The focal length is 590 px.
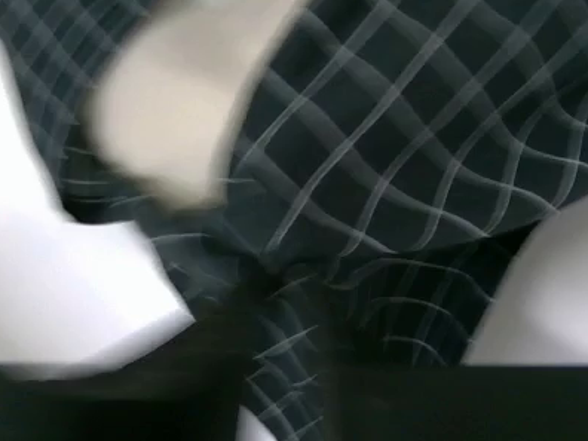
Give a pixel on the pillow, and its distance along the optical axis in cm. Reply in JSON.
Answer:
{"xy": [207, 63], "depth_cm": 20.4}

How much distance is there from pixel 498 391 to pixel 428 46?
0.482 feet

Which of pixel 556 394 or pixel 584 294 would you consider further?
pixel 584 294

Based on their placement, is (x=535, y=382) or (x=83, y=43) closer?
(x=535, y=382)

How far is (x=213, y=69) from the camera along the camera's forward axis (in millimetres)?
203

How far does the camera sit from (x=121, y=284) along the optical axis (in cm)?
32.9

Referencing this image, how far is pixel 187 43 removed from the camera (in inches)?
8.20

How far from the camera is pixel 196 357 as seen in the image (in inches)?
3.26

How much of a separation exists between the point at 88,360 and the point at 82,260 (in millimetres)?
57

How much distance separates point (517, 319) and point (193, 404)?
226mm

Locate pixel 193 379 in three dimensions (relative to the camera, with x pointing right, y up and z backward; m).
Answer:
(-0.012, -0.019, -0.073)

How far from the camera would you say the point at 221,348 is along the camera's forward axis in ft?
0.28

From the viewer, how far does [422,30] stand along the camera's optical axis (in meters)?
0.17

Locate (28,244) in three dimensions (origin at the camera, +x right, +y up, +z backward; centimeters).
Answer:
(-16.1, -1.4, -35.7)

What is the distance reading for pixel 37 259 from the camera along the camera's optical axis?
1.162 ft

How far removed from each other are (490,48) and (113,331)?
255mm

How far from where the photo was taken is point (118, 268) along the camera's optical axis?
33.0 centimetres
